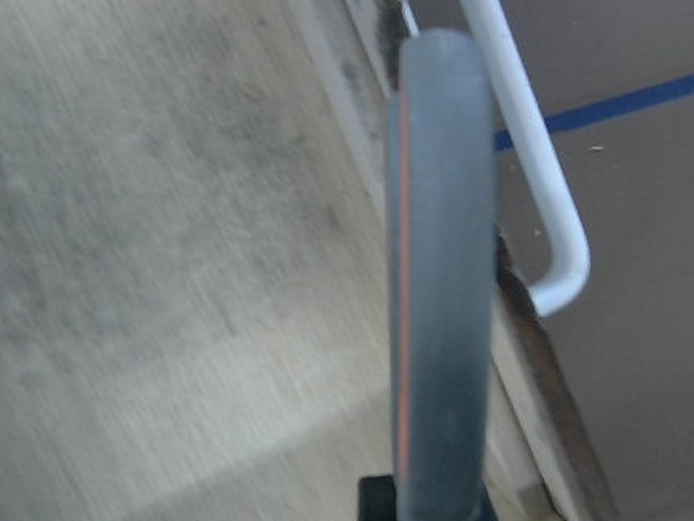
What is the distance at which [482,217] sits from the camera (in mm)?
80

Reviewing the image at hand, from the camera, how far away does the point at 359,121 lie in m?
0.234

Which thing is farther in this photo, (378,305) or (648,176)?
(648,176)

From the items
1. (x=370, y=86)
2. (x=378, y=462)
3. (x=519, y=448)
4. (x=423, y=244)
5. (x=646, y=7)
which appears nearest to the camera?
(x=423, y=244)

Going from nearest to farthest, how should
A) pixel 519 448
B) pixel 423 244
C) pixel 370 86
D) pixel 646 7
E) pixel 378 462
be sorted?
pixel 423 244 → pixel 370 86 → pixel 519 448 → pixel 378 462 → pixel 646 7

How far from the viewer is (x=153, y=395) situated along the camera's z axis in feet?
0.860

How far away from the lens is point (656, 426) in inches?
15.69

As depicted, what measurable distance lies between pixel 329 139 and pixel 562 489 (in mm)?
142

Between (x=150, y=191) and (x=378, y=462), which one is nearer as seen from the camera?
(x=150, y=191)

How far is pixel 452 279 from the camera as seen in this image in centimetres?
8.1

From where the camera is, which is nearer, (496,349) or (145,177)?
(496,349)

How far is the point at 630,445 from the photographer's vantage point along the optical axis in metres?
0.399

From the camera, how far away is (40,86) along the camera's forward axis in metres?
0.246

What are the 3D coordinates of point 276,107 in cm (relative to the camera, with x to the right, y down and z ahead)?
(-2.5, -5.4, 26.1)

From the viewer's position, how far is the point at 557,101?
14.68 inches

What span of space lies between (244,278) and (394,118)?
141 mm

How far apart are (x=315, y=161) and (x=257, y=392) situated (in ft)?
0.281

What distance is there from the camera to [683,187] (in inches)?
15.01

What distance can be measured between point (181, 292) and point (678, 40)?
0.280 meters

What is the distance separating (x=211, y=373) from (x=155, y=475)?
1.62 inches

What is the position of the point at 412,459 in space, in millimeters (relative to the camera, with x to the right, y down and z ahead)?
(9, 26, 98)

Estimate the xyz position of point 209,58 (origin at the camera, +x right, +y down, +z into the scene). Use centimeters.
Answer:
(-4.7, -7.0, 25.5)

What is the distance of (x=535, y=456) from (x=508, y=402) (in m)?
0.020
